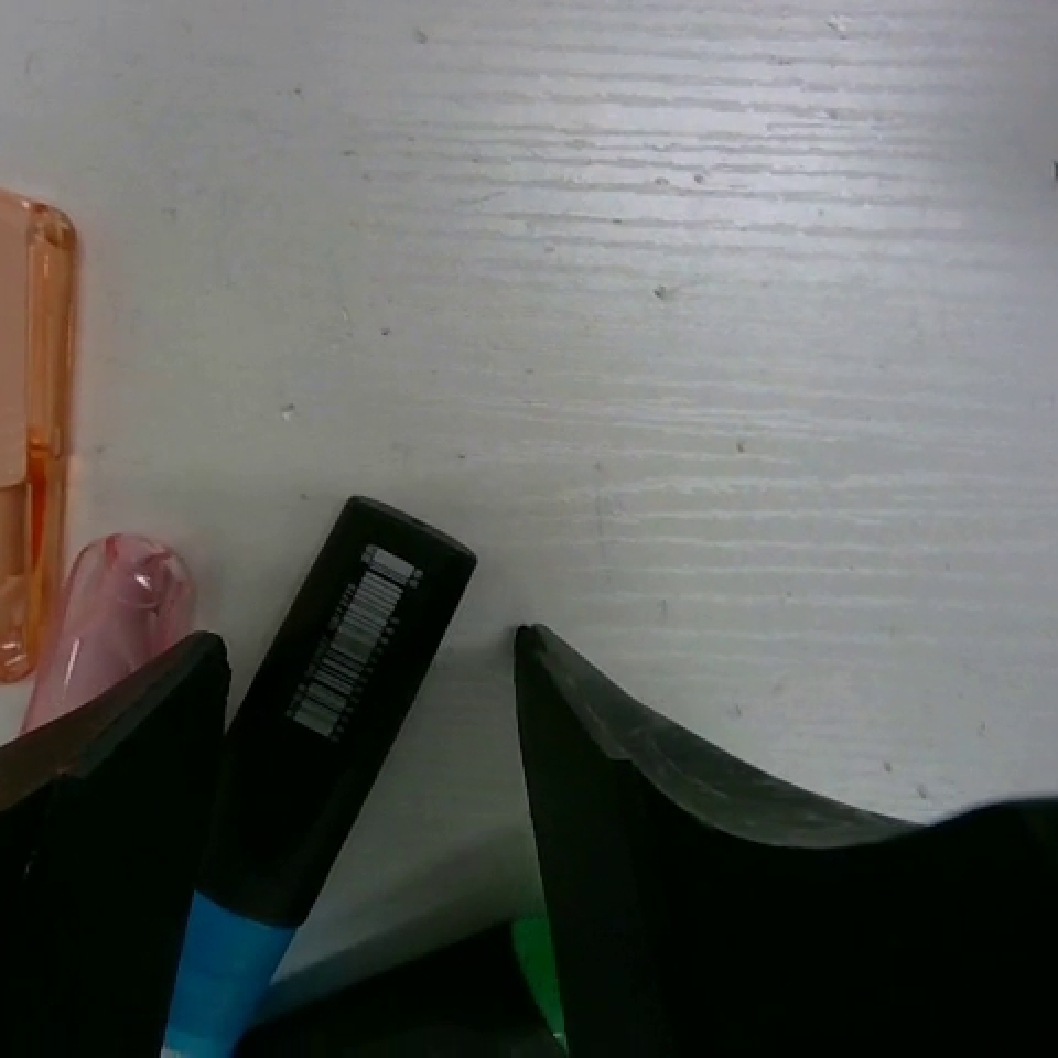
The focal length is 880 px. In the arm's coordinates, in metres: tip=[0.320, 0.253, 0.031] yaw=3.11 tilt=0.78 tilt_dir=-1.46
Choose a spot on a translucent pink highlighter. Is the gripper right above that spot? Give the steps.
Translucent pink highlighter: at (124, 611)
Going straight down, the gripper lands at: (370, 647)
Error right in the picture ≈ -0.044 m
Error up in the picture ≈ 0.006 m
Picture right, in the arm's axes = (cos(yaw), sin(yaw)) = (cos(3.11), sin(3.11)) = (-1.000, 0.032)
Picture up, in the arm's axes = (-sin(yaw), cos(yaw)) = (-0.032, -1.000)
Move = error right × picture right + error up × picture up = -0.044 × (-1.000, 0.032) + 0.006 × (-0.032, -1.000) = (0.044, -0.007) m
Target = tip + move = (0.320, 0.253) + (0.044, -0.007) = (0.364, 0.246) m
Distance to move = √(0.044² + (-0.007)²) = 0.045 m
Lined up (within 0.02 m)? 0.045 ≥ 0.02, so no
